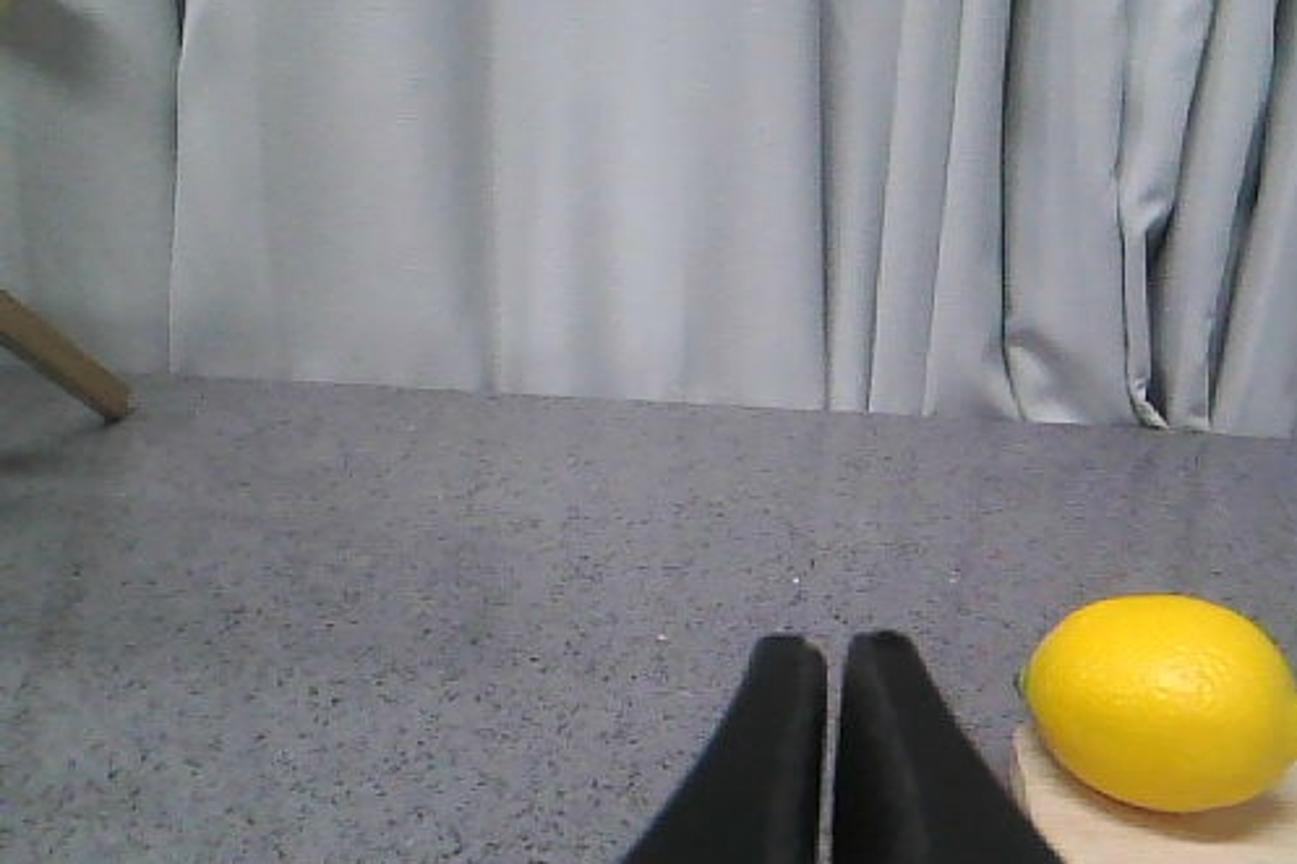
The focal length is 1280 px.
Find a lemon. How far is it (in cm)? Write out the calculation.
Position in the image: (1162, 695)
Opposite edges: (1058, 756), (1275, 648)
Apparent size = sqrt((1275 - 1058)^2 + (756 - 648)^2) = 242 px
Real size ≈ 7.7 cm
Depth = focal length * real size / apparent size = 1280 * 7.7 / 242 = 40.7 cm
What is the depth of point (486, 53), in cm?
70.0
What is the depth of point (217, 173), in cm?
69.6
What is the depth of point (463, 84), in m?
0.699
